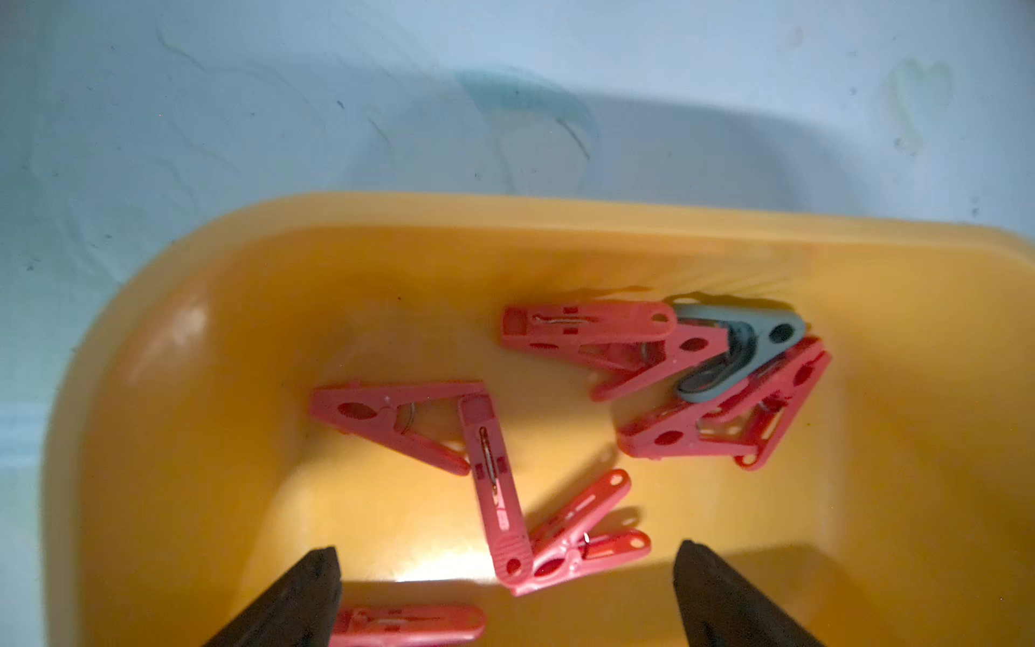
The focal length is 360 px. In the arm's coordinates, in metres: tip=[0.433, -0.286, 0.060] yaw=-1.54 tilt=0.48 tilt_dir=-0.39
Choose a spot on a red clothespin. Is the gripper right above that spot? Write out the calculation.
Red clothespin: pixel (573, 556)
Where the gripper would land: (488, 495)
Offset right in the picture ≈ 0.032 m
Offset up in the picture ≈ -0.025 m
Picture right, in the arm's axes = (cos(yaw), sin(yaw)) = (cos(-1.54), sin(-1.54)) = (0.031, -1.000)
Picture up, in the arm's axes = (-sin(yaw), cos(yaw)) = (1.000, 0.031)
Move = offset right * picture right + offset up * picture up = 0.032 * (0.031, -1.000) + (-0.025) * (1.000, 0.031) = (-0.024, -0.033) m
Goal = tip + move = (0.433, -0.286) + (-0.024, -0.033) = (0.409, -0.319) m
Distance to move = sqrt((-0.024)^2 + (-0.033)^2) = 0.041 m
Lined up (within 0.02 m)? 0.041 >= 0.02, so no
